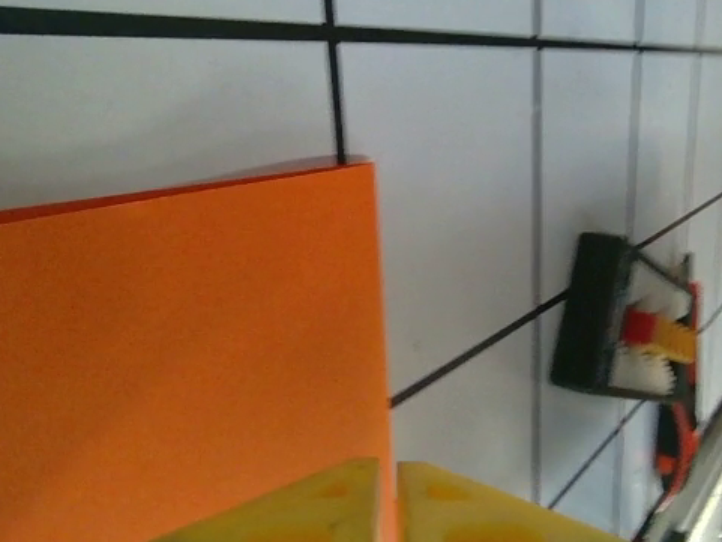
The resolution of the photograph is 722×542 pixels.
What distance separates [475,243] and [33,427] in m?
0.136

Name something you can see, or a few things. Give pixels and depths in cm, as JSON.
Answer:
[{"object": "small black tray", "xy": [628, 337], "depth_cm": 25.9}]

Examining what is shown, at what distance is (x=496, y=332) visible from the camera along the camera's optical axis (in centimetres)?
21.2

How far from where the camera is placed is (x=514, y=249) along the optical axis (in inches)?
8.40

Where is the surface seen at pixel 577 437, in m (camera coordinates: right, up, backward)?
(0.105, -0.081, -0.284)

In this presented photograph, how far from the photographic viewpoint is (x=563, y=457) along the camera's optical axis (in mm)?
275

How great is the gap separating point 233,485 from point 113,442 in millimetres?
33

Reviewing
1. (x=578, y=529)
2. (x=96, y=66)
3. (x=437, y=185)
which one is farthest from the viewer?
(x=437, y=185)

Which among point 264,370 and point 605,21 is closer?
point 264,370

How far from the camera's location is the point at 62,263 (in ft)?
0.323

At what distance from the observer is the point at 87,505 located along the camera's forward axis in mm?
109

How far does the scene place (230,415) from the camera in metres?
0.131

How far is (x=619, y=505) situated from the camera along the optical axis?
35.1 cm

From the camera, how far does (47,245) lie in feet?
0.317

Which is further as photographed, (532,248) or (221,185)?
(532,248)

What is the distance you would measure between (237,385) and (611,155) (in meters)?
0.212

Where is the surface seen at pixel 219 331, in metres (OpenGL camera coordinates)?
(-0.030, -0.013, -0.126)
